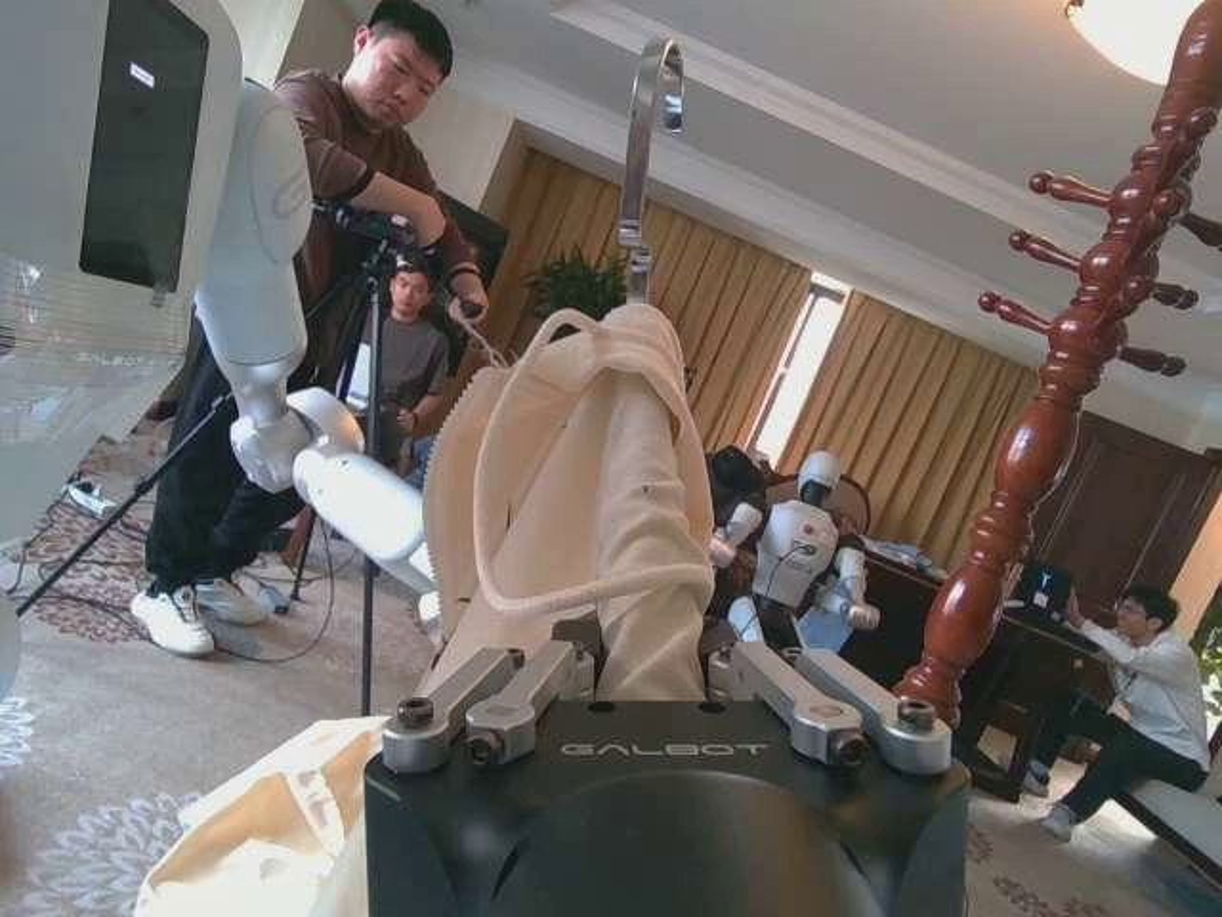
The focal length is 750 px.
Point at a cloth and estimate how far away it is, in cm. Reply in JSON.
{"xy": [1131, 755], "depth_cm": 324.5}
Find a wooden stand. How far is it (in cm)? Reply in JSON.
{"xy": [1152, 199], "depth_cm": 90.6}
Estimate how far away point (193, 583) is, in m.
1.96
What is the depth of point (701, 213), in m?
5.00
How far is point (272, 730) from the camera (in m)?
1.75
